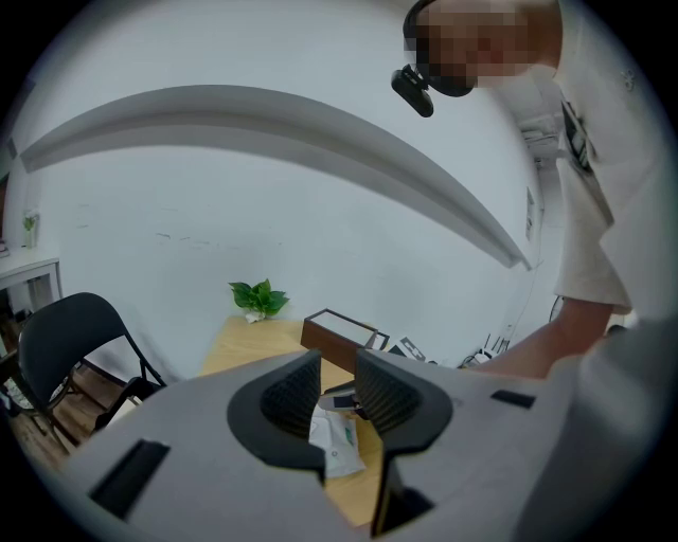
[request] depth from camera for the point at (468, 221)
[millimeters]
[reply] 873 mm
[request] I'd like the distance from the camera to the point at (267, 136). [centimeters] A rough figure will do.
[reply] 46 cm
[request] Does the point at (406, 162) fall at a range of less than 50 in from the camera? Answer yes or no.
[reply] Yes
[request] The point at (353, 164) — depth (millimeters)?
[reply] 582 mm
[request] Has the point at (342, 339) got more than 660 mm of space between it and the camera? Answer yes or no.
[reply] No
